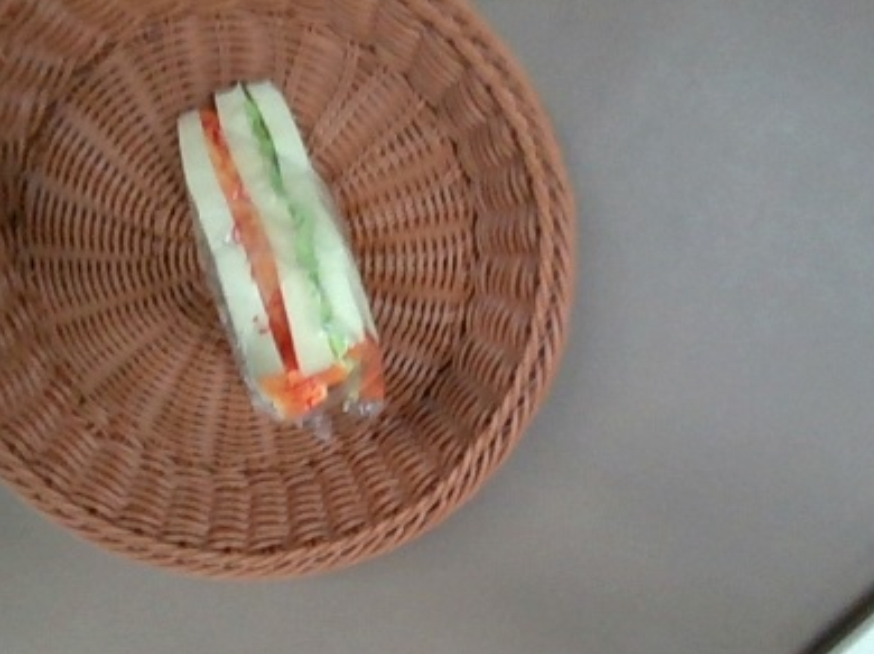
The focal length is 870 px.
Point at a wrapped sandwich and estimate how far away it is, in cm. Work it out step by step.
Pixel: (281, 254)
Edge pixels: (213, 285), (346, 239)
Size in pixels = sqrt((346 - 213)^2 + (285 - 239)^2) = 141 px
Physical size: about 5.3 cm
Distance = focal length * physical size / size in pixels = 870 * 5.3 / 141 = 32.7 cm
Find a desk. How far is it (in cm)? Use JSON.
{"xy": [810, 95], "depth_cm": 38.9}
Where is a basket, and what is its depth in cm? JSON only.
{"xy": [45, 254], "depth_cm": 40.8}
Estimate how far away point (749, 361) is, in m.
0.427
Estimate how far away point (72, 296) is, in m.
0.413
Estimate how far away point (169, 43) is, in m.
0.381
